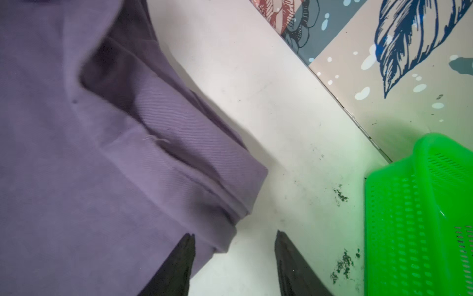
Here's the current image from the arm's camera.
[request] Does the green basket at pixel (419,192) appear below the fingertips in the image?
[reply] No.
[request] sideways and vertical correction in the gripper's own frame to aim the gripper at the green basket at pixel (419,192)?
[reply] 21.6 cm right, 4.4 cm down.
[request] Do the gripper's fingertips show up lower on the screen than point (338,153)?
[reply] Yes.
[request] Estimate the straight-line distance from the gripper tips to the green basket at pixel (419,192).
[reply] Roughly 23.8 cm.
